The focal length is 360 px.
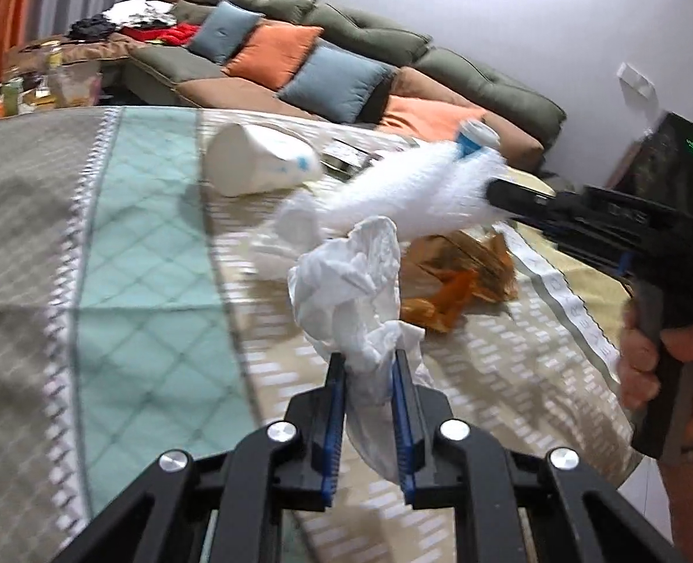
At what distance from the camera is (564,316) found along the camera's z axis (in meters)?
0.290

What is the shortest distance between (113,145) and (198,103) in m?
1.268

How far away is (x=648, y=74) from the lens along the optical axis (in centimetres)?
92.9

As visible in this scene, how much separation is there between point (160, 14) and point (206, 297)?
9.249 feet

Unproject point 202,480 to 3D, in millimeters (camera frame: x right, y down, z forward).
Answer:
(-33, 44, 67)

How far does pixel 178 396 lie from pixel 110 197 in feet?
0.475

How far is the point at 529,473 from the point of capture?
2.57 inches

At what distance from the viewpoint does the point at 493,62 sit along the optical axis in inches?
52.34

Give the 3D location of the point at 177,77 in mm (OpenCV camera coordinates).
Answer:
(-808, -935, 1341)

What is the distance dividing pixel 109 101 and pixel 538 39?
5.763 ft

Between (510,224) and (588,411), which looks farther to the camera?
(510,224)

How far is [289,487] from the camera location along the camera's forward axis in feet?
0.211

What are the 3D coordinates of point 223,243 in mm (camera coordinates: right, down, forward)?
(-76, -23, 210)

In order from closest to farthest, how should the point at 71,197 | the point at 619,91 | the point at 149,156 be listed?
1. the point at 71,197
2. the point at 149,156
3. the point at 619,91

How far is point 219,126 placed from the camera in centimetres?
30.2

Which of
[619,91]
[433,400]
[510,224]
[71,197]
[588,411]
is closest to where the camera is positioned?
[433,400]

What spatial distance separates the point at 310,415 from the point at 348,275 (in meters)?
0.039

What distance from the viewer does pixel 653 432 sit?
0.135 meters

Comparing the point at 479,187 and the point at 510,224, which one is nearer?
the point at 479,187

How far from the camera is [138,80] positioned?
58.88 inches

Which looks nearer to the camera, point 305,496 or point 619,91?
point 305,496

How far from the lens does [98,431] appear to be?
109 millimetres
